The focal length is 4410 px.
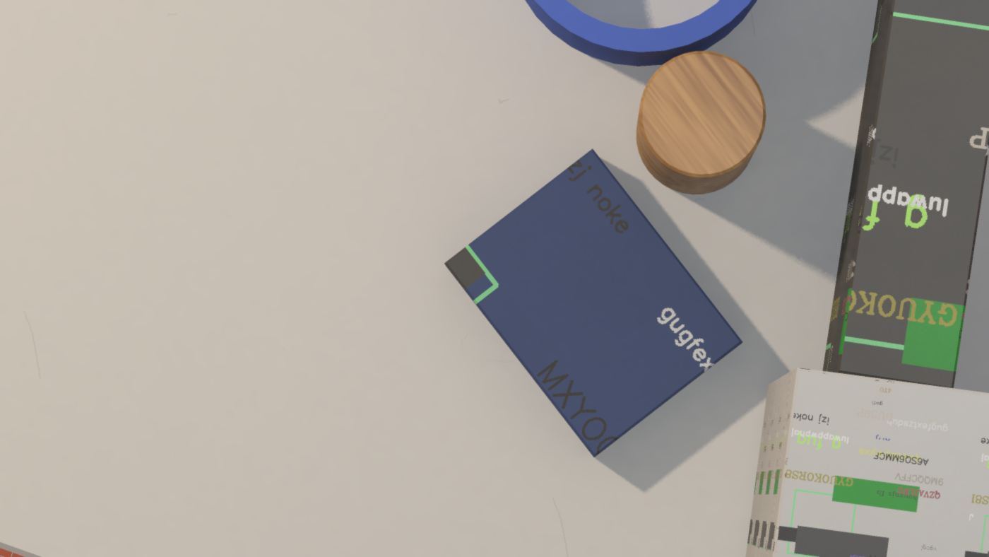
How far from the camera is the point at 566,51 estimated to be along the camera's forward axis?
4.878ft

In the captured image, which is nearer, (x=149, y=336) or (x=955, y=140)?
(x=955, y=140)

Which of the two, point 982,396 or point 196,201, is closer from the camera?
point 982,396

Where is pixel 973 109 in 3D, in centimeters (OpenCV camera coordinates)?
(15.1, -5.3, 139.0)

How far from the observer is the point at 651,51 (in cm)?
143.8

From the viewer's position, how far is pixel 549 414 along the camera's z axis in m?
1.481

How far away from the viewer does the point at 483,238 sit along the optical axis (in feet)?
4.799

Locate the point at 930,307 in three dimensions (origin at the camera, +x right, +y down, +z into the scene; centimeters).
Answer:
(13.7, 0.9, 138.8)

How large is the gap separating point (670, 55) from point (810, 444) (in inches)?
8.66

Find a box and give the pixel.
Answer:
(593,302)

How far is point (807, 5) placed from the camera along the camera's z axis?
1.486 m

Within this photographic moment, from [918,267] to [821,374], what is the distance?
4.67 inches

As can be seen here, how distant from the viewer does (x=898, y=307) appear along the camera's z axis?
138.8cm

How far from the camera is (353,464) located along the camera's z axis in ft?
4.860

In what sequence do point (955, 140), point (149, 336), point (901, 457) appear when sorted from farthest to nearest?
point (149, 336), point (955, 140), point (901, 457)

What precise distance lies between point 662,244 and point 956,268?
0.381ft

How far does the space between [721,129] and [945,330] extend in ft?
0.314

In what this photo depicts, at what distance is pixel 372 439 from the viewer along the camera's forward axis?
1.482 metres
